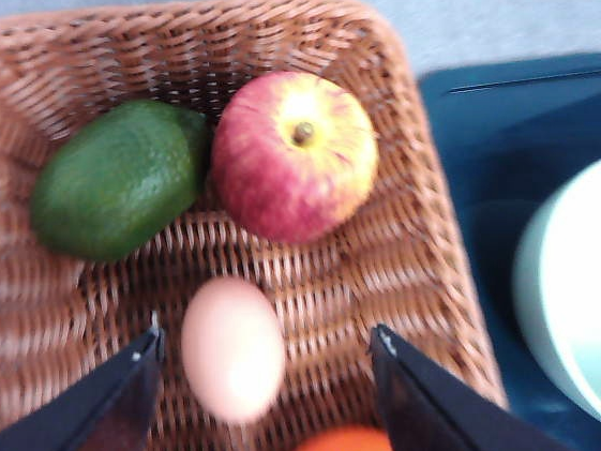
What gripper opening do I need for the green avocado at x=117, y=178? No need to be exact. Write numbers in words.
Answer:
Two inches.
I want to know how far the pale egg at x=231, y=347 is from the green avocado at x=117, y=178. No need to be exact. Write numbers in words.
Answer:
Three inches.
Edge to edge, how wide is the red-yellow apple at x=293, y=155? No need to be exact. Write numbers in words.
Answer:
Three inches.
Quick one: depth of the pale egg at x=231, y=347? No need to be exact. Write numbers in words.
Answer:
Eight inches.
